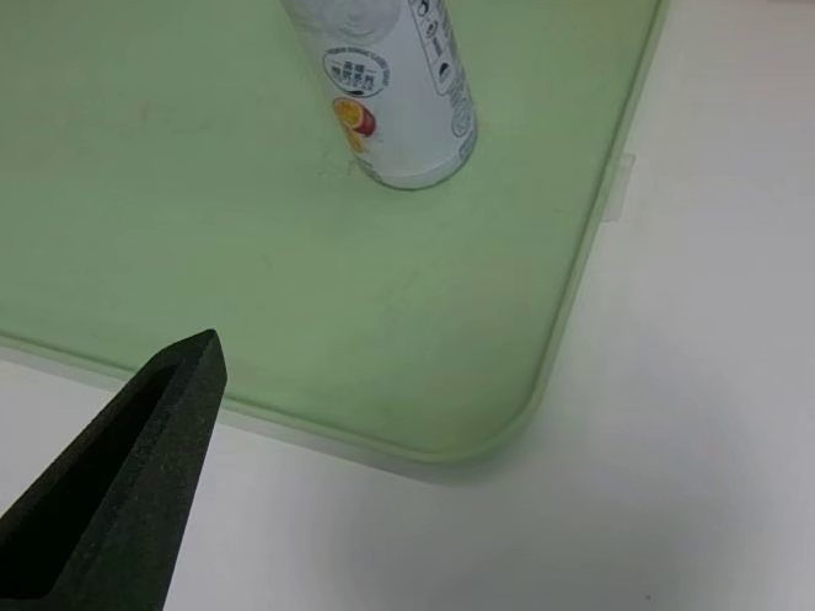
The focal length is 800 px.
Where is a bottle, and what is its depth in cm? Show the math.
Location: (385, 52)
Opposite edges: (324, 74), (447, 15)
Size in the image = √((447 − 324)² + (74 − 15)²) = 136 px
Real size ≈ 4.4 cm
Depth = focal length × real size ÷ size in the image = 800 × 4.4 ÷ 136 = 25.9 cm
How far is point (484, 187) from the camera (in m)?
0.31
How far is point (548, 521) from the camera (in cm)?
25.6
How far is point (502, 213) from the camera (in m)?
0.30
